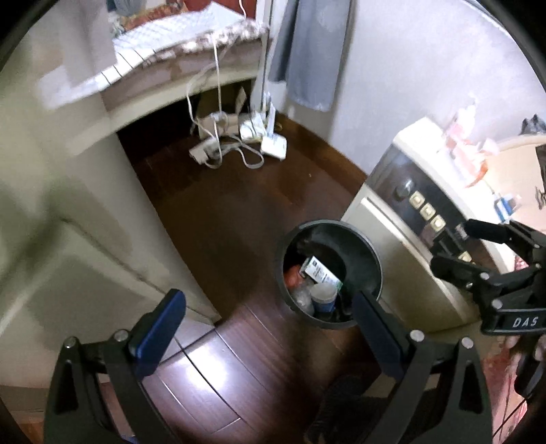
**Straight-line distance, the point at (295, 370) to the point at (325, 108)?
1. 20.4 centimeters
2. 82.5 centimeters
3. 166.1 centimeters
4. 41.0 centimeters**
2

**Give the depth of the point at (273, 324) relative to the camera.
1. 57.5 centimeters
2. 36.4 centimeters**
1

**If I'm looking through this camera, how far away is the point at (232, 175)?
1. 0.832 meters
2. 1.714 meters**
1

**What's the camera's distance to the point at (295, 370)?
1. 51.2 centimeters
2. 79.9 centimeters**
1

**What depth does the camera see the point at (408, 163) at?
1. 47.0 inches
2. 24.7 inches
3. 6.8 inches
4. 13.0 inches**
4

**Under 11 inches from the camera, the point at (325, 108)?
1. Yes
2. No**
2

